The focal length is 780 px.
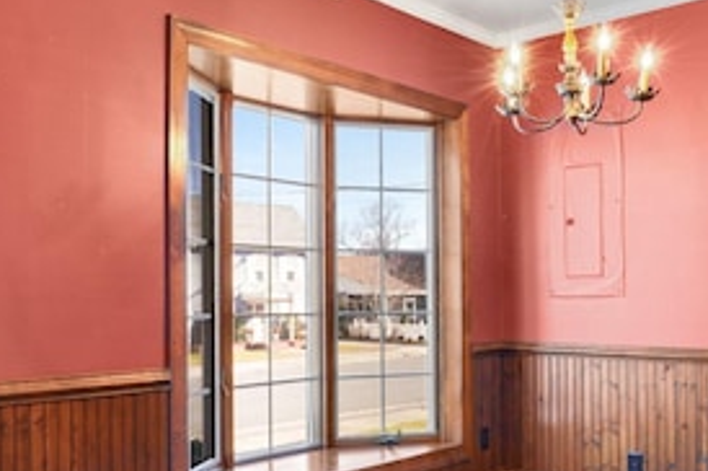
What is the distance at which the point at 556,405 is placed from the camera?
15.1ft

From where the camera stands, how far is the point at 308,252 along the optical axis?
430cm

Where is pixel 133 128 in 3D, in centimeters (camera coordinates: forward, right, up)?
(300, -84, 40)

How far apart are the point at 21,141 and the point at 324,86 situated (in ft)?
5.30

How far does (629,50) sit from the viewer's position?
174 inches

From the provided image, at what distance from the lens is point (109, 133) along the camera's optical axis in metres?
2.93

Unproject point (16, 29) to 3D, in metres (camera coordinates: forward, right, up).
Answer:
(2.69, -1.14, 0.68)

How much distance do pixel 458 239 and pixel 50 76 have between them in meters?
2.51

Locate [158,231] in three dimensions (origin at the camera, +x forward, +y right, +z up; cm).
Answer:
(304, -76, 1)

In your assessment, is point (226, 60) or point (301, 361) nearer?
point (226, 60)

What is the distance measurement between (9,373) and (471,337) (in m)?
2.72

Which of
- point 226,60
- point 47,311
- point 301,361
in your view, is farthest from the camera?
point 301,361

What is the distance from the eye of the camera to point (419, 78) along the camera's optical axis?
4401mm

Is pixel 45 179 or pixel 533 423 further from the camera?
pixel 533 423

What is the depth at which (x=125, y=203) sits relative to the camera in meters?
2.95

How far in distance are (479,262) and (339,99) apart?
51.5 inches

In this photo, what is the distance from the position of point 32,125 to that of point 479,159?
2783mm

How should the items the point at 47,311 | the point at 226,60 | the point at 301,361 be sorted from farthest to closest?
the point at 301,361
the point at 226,60
the point at 47,311

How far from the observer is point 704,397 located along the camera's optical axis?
13.3 feet

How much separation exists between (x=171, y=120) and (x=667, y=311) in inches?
109

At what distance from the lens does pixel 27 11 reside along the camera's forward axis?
107 inches

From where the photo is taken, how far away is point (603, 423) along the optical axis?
14.4 ft

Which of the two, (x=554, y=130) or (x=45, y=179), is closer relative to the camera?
(x=45, y=179)
